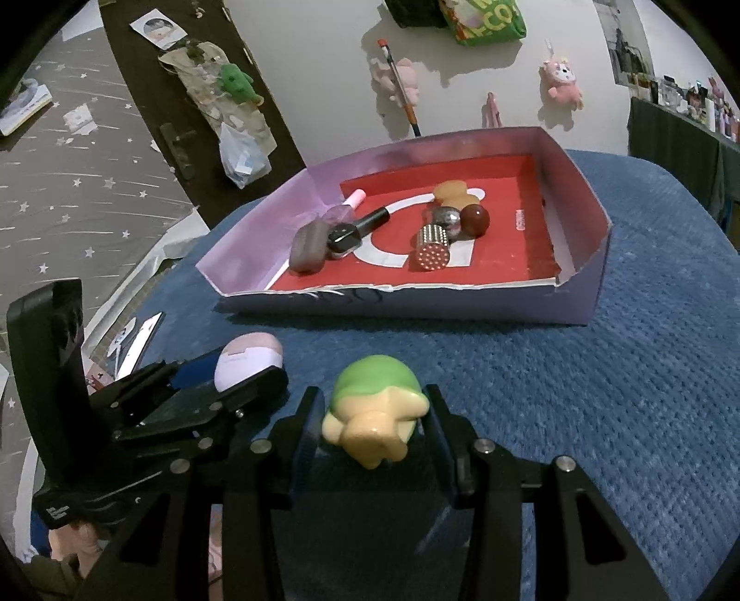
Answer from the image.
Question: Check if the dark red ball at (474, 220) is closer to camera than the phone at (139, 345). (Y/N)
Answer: Y

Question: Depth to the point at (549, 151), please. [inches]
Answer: about 7.7 in

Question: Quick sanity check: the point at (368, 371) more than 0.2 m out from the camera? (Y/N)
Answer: N

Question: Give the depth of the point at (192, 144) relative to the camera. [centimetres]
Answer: about 77.0 cm

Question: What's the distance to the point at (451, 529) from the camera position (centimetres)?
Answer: about 9.7 cm

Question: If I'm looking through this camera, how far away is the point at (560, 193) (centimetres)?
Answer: about 18.6 cm

